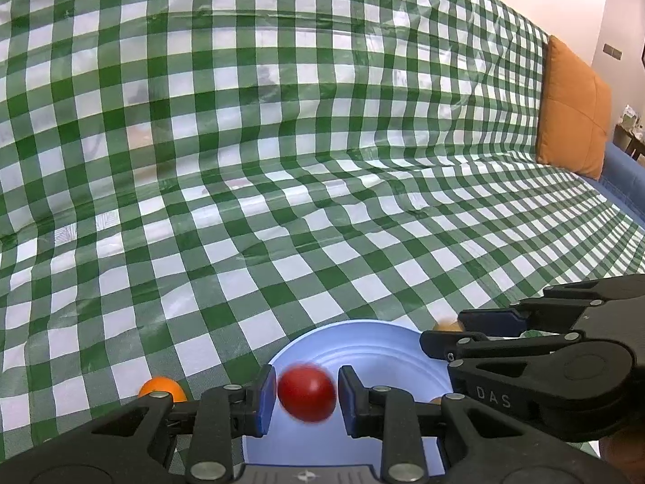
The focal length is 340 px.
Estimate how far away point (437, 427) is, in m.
0.090
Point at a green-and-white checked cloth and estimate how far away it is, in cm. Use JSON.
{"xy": [191, 178], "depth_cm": 43.7}
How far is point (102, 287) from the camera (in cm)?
30.2
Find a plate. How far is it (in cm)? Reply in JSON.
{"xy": [384, 353], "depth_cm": 28.8}
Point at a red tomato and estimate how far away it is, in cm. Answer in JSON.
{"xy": [307, 392], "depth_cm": 14.2}
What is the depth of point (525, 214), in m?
0.539
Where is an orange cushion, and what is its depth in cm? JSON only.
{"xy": [572, 151], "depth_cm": 77.9}
